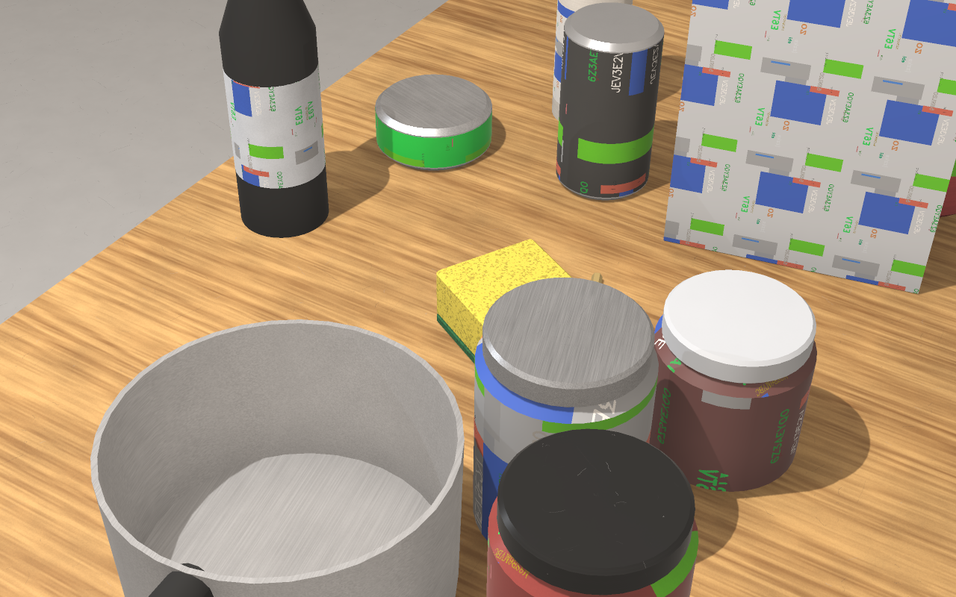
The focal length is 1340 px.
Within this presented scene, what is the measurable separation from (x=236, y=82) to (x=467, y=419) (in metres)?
0.257

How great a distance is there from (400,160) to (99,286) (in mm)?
233

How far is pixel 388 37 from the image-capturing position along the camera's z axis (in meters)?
2.605

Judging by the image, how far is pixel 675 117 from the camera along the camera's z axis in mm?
1024

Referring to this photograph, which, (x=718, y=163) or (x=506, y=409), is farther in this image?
(x=718, y=163)

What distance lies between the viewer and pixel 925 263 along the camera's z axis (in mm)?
842

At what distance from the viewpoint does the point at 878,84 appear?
0.781 metres

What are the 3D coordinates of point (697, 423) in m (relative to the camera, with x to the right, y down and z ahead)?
(0.113, 0.064, 0.691)

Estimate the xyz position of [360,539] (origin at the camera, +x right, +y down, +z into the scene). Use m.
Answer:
(-0.060, 0.124, 0.688)

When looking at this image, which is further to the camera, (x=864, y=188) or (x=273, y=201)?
(x=273, y=201)

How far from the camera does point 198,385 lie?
26.88 inches

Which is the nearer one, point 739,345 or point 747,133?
point 739,345

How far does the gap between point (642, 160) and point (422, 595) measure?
0.413m

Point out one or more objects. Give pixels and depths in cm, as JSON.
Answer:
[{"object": "can", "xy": [608, 99], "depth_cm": 88.1}]

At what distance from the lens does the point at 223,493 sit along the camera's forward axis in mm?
712

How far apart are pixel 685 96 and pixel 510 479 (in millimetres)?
379

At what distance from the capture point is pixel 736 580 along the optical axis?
676mm

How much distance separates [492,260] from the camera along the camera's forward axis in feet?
2.677
